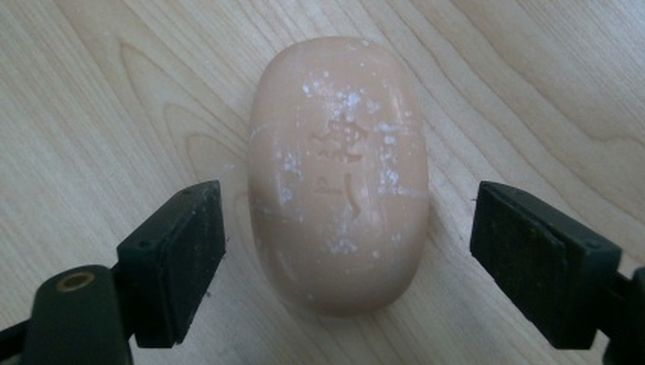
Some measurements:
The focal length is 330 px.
- Find the peach-coloured oval soap bar. Give the pixel, then the depth in centimetres.
- (339, 171), 10 cm
- Q: distance between the spot at (534, 40) and the spot at (527, 175)? No need to be exact.
- The vector from the spot at (534, 40) to the spot at (527, 175) has a length of 5 cm.
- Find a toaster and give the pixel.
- There isn't a toaster in this view.
